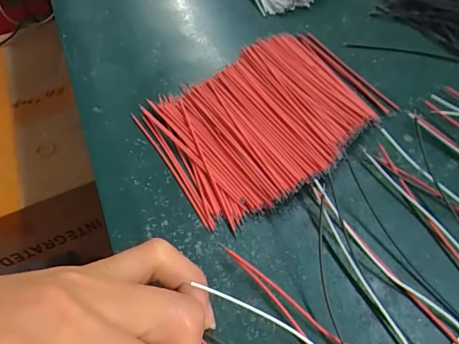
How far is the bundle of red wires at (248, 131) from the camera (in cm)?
19.9
